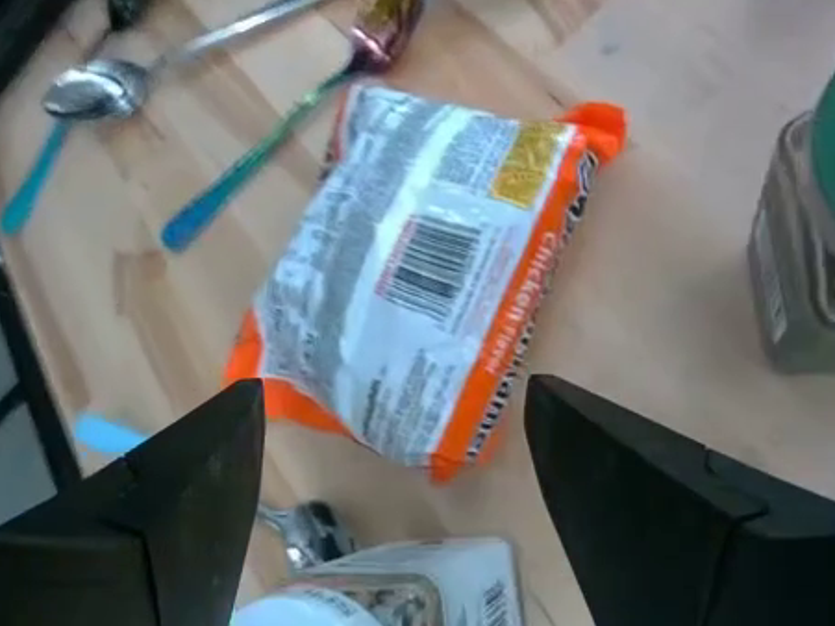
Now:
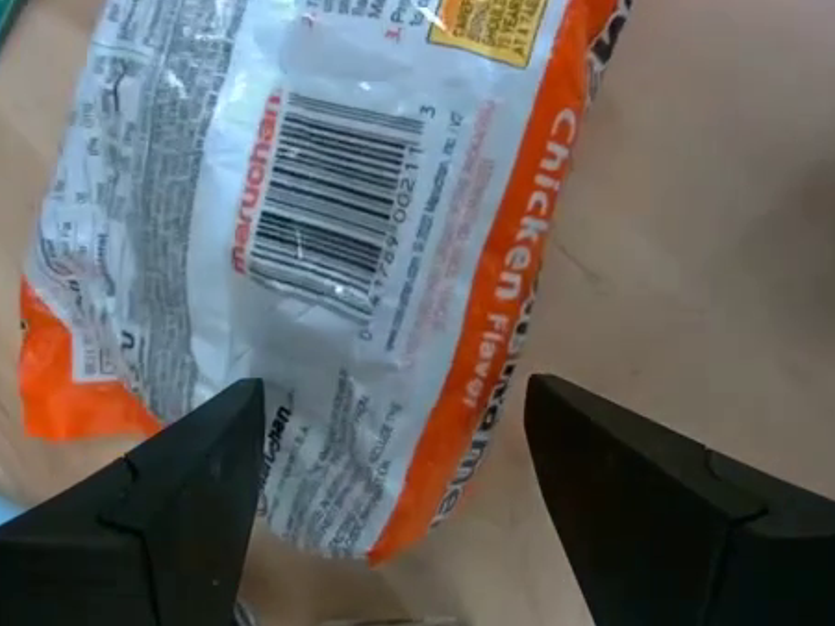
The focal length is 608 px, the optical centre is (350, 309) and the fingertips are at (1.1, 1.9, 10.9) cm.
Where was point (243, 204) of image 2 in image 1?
[389, 261]
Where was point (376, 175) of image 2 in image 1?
[456, 252]
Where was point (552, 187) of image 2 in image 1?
[542, 268]
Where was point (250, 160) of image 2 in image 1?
[397, 242]
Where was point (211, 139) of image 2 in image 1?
[380, 231]
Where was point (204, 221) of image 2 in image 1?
[368, 269]
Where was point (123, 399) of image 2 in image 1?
[285, 385]
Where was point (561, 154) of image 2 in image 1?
[548, 253]
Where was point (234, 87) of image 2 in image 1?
[395, 209]
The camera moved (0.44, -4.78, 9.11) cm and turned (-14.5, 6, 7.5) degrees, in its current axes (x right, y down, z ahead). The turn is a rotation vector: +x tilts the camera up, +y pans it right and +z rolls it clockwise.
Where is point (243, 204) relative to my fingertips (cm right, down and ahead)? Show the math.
Same point in image 1: (389, 261)
Lens distortion: small
Corrected for the turn = (389, 261) rotated by (14.5, -6, -7.5) degrees = (308, 99)
Shift in y = 99 − 204 = -105 px
Pixels from centre = 99 − 309 = -210 px
Depth = (focal length × move down − pixels from centre × move ahead) ÷ shift = (608 × (-4.78) − (-210) × 9.11) ÷ (-105) = (-2906.24 − (-1913.1)) ÷ (-105) = -993.14 ÷ (-105) = 9.5 cm
Right of the camera = (x − centre x) × depth ÷ focal length = (243 − 350) × 9.5 ÷ 608 = -1.7 cm
Down from the camera = (y − centre y) × depth ÷ focal length = (204 − 309) × 9.5 ÷ 608 = -1.6 cm
From the fingertips = (right, down, depth) − fingertips = (-1.7, -1.6, 9.5) − (1.1, 1.9, 10.9) = (-2.8, -3.5, -1.4) cm
Would closing now pinch that exact spot? no
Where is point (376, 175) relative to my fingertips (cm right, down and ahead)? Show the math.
Same point in image 1: (456, 252)
Lens distortion: small
Corrected for the turn = (456, 252) rotated by (14.5, -6, -7.5) degrees = (376, 81)
Shift in y = 81 − 175 = -94 px
Pixels from centre = 81 − 309 = -228 px
Depth = (focal length × move down − pixels from centre × move ahead) ÷ shift = (608 × (-4.78) − (-228) × 9.11) ÷ (-94) = (-2906.24 − (-2077.08)) ÷ (-94) = -829.16 ÷ (-94) = 8.8 cm
Right of the camera = (x − centre x) × depth ÷ focal length = (376 − 350) × 8.8 ÷ 608 = 0.4 cm
Down from the camera = (y − centre y) × depth ÷ focal length = (175 − 309) × 8.8 ÷ 608 = -1.9 cm
From the fingertips = (right, down, depth) − fingertips = (0.4, -1.9, 8.8) − (1.1, 1.9, 10.9) = (-0.7, -3.8, -2.1) cm
Would closing now pinch that exact spot? no
